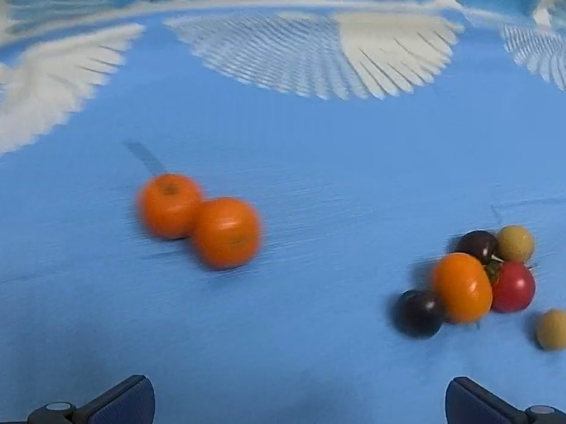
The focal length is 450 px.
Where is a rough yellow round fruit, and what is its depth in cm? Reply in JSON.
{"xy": [557, 328], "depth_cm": 23.4}
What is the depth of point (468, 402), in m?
0.12
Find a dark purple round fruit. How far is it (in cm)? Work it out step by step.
Pixel: (420, 314)
Edges: (395, 313), (444, 313)
Apparent size = 444 - 395 = 49 px
Real size ≈ 2.7 cm
Depth = focal length × real size / apparent size = 450 × 2.7 / 49 = 24.8 cm
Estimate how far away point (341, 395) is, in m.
0.22
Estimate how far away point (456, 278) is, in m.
0.23
